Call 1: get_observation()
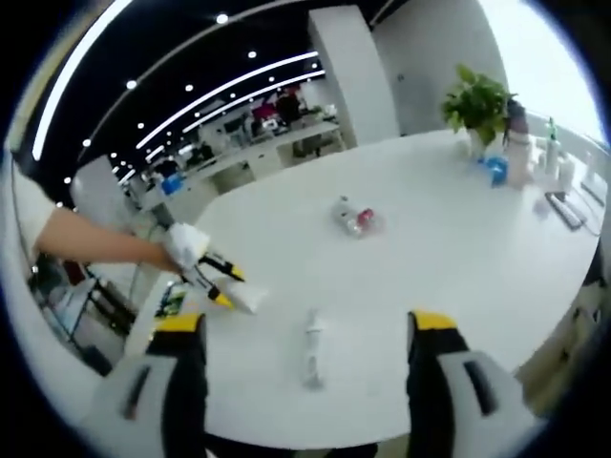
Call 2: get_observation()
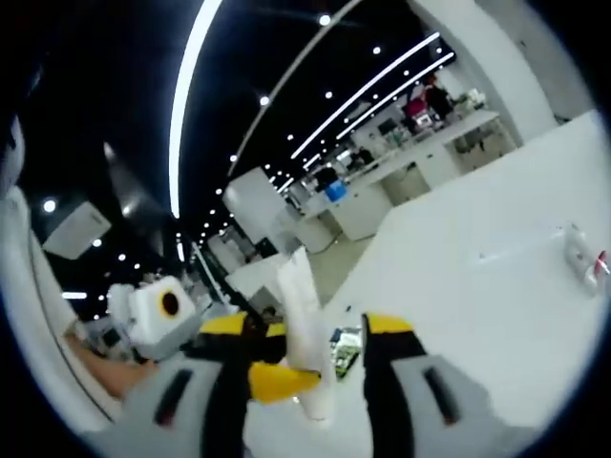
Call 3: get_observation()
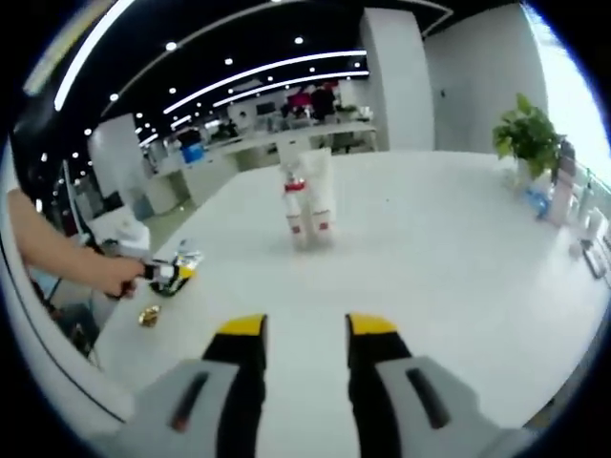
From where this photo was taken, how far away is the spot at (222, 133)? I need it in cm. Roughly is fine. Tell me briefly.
Depth: 446 centimetres.
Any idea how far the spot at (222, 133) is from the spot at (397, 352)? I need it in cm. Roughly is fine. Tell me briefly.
551 centimetres
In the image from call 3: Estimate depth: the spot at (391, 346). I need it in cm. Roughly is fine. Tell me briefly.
Its depth is about 7 centimetres.
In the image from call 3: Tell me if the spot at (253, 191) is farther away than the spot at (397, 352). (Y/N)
Y
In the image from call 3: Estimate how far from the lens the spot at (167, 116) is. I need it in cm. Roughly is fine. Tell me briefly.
377 centimetres from the camera.
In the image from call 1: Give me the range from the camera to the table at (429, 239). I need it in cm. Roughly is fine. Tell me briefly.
Somewhere near 35 centimetres.
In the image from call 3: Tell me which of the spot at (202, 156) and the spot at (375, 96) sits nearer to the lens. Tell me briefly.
I'd say the spot at (375, 96).
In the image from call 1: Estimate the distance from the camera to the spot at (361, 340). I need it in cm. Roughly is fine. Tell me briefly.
It's about 25 centimetres away.
